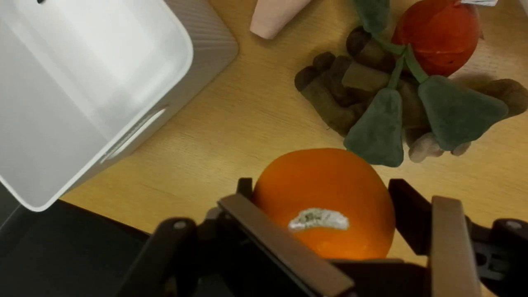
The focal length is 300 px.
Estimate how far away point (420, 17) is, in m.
0.286
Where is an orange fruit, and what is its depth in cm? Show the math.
Location: (323, 180)
Edges: (276, 159), (391, 244)
Size in the image = sqrt((391 - 276)^2 + (244 - 159)^2) = 143 px
Physical size: about 6.6 cm
Distance from the camera = focal length * physical size / size in the image = 300 * 6.6 / 143 = 13.8 cm
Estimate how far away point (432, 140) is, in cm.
31.6
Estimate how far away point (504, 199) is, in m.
0.377
